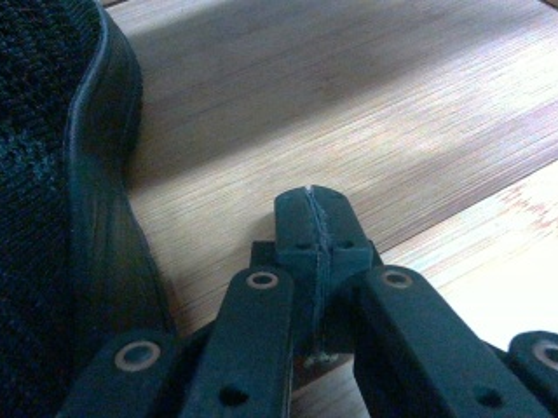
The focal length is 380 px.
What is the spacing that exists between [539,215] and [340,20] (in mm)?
119

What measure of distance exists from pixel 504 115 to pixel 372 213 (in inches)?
2.55

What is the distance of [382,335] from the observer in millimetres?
63

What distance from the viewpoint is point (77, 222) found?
9.5 cm

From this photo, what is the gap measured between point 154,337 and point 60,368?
28 millimetres

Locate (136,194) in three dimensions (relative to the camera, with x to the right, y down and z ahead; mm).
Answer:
(-50, -5, 133)

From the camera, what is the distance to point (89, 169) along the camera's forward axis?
0.353 feet

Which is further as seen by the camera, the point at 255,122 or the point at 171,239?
the point at 255,122

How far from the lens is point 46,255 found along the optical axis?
3.37 inches

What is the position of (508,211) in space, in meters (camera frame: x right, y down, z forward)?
(0.071, 0.001, 0.118)

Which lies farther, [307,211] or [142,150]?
[142,150]

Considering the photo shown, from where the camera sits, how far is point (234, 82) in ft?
0.52

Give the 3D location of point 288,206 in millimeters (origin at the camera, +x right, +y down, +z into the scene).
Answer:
(2, -1, 92)

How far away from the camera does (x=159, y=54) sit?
0.17m

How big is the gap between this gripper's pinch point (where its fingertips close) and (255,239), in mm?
16

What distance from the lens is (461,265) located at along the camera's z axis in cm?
11.0

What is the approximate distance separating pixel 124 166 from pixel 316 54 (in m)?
0.09

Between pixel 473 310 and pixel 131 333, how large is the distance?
3.52 inches

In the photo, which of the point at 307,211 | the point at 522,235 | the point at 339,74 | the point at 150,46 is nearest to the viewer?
the point at 307,211

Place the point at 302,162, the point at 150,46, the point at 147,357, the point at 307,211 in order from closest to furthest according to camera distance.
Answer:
1. the point at 147,357
2. the point at 307,211
3. the point at 302,162
4. the point at 150,46

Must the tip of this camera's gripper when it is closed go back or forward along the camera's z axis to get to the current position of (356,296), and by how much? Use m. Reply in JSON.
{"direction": "back", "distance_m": 0.038}

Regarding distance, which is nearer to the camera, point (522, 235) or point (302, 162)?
point (522, 235)

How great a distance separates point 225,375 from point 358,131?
108mm

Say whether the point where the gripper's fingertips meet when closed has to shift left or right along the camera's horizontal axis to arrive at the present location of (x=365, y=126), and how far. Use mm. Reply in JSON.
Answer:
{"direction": "right", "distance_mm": 24}

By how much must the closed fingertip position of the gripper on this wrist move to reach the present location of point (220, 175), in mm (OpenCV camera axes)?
(-28, -20, 20)

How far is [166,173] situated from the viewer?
137 millimetres

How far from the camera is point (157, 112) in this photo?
0.15 metres
